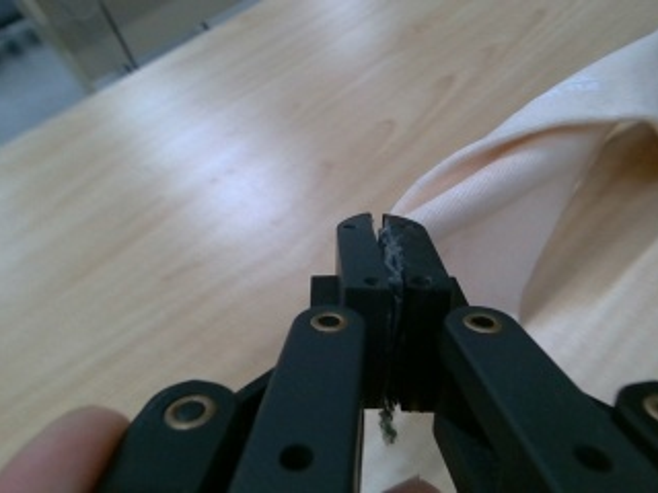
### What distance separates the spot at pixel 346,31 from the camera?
33.3 centimeters

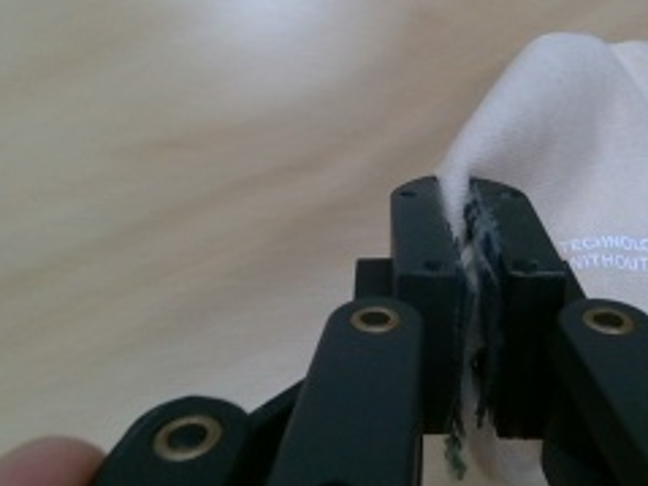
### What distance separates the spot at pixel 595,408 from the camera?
5.9 centimeters

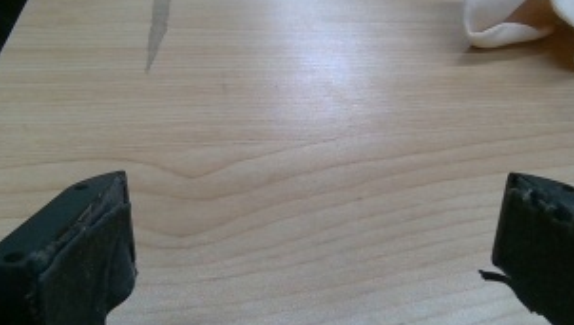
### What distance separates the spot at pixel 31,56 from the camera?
19.0 centimeters

